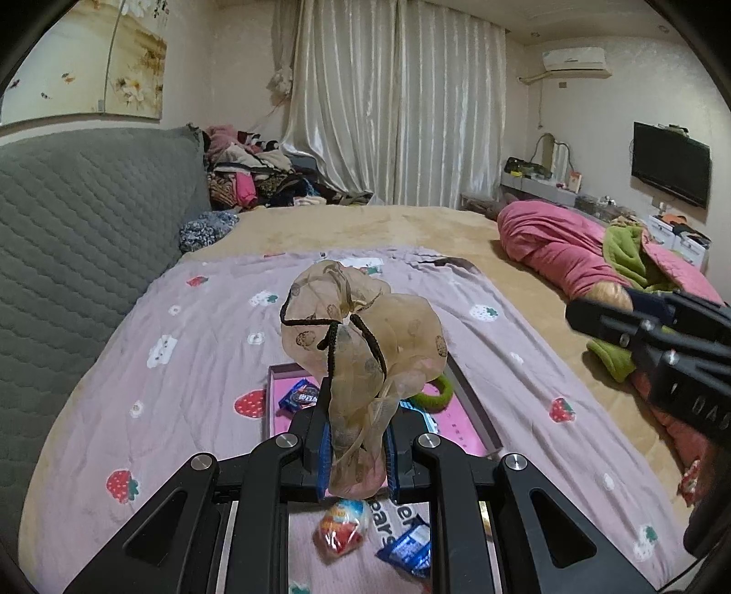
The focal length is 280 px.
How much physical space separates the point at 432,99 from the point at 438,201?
1096 mm

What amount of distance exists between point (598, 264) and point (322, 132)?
2.312 meters

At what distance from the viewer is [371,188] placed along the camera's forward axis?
2480 millimetres

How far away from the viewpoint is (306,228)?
116.8 centimetres

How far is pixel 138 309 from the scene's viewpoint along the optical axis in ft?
1.862

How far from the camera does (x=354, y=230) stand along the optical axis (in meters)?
1.142

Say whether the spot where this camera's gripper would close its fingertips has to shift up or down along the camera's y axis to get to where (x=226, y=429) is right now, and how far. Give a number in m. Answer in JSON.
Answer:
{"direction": "down", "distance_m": 0.137}

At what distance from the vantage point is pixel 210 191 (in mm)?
1396

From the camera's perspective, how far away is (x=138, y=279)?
695 millimetres

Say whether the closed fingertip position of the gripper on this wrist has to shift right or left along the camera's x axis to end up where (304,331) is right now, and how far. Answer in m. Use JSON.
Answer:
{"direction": "left", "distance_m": 0.022}

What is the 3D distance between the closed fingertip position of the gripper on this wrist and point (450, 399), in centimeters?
32.4

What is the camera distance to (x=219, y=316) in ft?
1.886

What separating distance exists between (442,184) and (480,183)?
19.54 inches

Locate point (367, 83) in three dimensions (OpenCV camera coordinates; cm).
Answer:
(5.5, -203.9, 190.0)

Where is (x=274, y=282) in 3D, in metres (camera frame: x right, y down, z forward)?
(-0.224, -0.079, 0.709)

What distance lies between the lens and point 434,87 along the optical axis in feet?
6.566

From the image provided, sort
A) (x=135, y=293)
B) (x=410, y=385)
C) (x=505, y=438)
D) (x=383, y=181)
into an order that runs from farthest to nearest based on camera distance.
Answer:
1. (x=383, y=181)
2. (x=135, y=293)
3. (x=505, y=438)
4. (x=410, y=385)

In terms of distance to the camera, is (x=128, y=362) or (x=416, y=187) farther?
(x=416, y=187)

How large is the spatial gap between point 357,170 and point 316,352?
2.610m

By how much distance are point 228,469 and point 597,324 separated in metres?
0.165

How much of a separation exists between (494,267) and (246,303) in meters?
0.768

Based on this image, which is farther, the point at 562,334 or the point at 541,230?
the point at 541,230

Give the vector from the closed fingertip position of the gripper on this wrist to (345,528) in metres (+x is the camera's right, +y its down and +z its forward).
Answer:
(-0.016, 0.185, 0.096)

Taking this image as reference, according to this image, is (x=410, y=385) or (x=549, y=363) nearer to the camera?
(x=410, y=385)

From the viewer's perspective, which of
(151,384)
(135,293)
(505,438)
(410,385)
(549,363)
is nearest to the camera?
(410,385)

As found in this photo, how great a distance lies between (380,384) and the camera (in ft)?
0.319

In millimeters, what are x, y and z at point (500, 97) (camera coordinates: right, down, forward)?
(1522, -2354, 2114)
